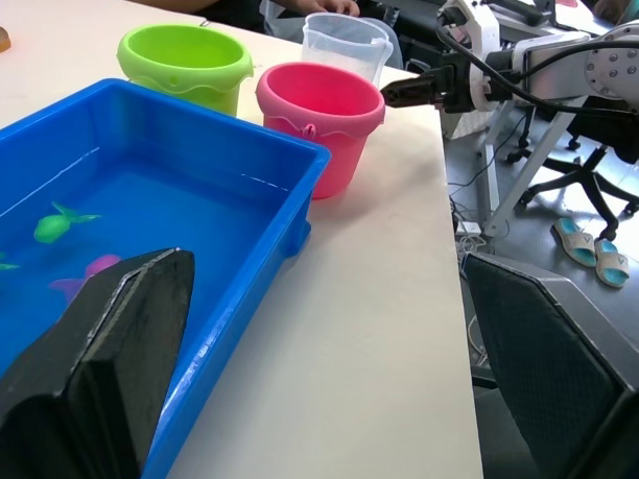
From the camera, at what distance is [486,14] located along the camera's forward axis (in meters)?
0.41

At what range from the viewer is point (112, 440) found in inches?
2.40

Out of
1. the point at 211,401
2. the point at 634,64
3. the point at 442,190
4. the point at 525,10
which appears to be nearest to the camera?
the point at 211,401

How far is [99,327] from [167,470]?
177 millimetres

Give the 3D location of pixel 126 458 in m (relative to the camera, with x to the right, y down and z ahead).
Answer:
(-0.030, 0.034, 0.063)

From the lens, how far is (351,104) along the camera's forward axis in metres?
0.42

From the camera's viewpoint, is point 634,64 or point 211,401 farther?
point 634,64

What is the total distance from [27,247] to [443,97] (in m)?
0.41

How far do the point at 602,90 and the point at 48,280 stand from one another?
1.465 ft

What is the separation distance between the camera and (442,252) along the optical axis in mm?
383

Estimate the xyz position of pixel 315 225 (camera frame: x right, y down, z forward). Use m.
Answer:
(-0.003, -0.012, 0.371)

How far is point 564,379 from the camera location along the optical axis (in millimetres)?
63

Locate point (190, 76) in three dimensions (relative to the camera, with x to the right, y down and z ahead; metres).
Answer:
(-0.111, -0.140, 0.353)

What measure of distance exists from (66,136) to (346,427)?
0.28 meters

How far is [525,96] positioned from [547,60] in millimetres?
35

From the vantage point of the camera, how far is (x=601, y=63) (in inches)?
13.26

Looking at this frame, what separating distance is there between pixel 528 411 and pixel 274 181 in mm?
289

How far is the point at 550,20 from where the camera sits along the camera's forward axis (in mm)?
1064

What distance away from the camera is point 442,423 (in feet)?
0.84

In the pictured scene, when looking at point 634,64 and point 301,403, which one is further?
point 634,64

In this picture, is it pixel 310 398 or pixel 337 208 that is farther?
pixel 337 208

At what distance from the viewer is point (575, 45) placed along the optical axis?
34.4cm

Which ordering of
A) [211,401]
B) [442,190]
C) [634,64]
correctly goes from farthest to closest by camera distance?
[442,190], [634,64], [211,401]
